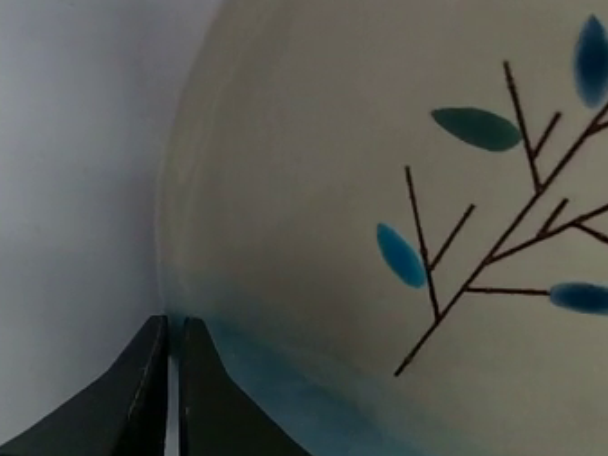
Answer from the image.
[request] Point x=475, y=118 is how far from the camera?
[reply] 15.2 cm
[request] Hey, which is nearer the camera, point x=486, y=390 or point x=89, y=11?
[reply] Point x=89, y=11
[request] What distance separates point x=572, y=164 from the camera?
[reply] 16.0 cm
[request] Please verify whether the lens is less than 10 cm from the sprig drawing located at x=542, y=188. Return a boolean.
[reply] False
